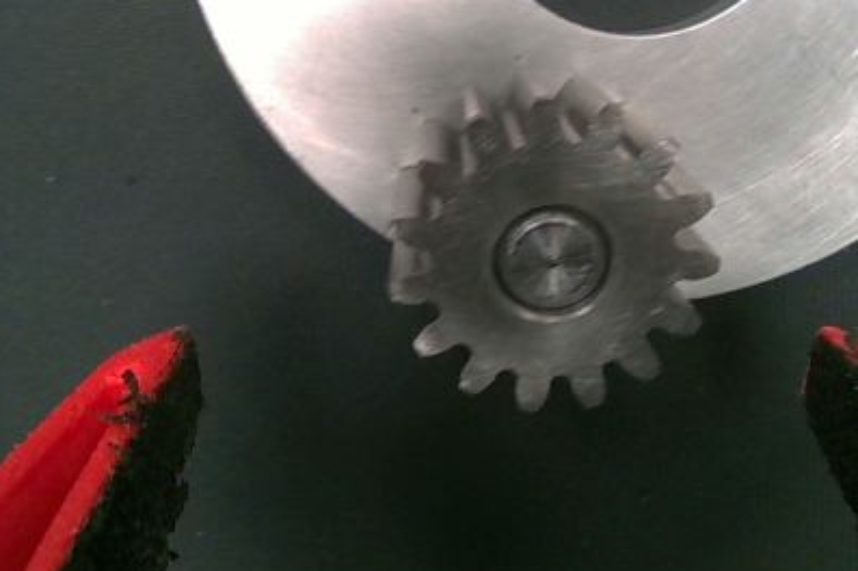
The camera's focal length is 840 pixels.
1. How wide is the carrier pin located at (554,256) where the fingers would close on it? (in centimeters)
1.4
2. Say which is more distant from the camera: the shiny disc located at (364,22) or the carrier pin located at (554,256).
shiny disc
